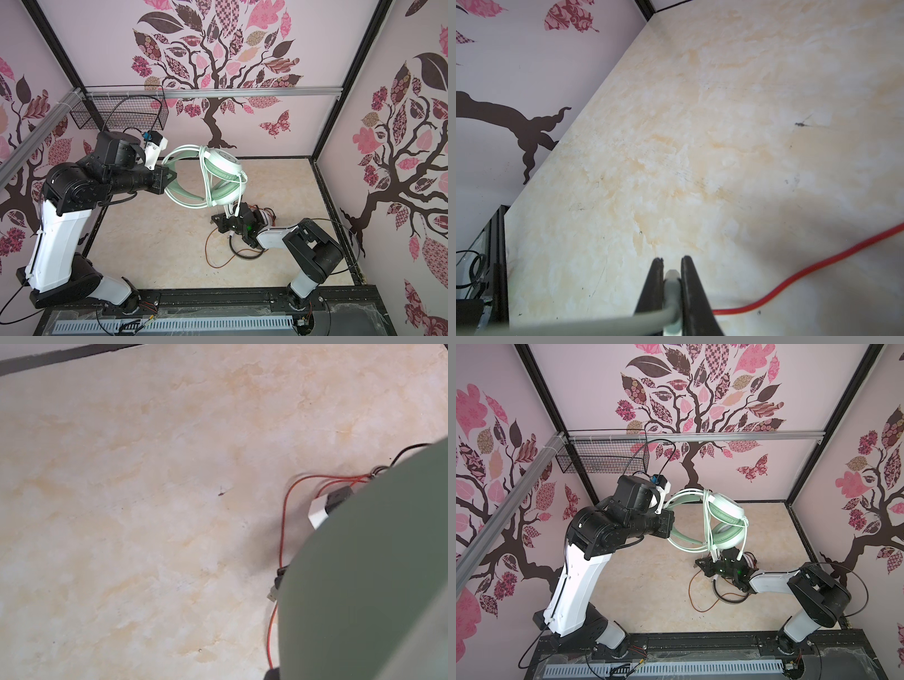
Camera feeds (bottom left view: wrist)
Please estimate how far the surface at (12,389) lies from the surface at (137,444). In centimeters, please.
20 cm
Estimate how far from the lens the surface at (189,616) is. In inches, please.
21 in
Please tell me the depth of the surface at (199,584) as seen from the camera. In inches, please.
21 in
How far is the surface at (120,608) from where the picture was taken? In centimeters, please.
53 cm
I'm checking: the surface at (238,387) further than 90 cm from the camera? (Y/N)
N
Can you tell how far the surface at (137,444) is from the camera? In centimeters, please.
60 cm
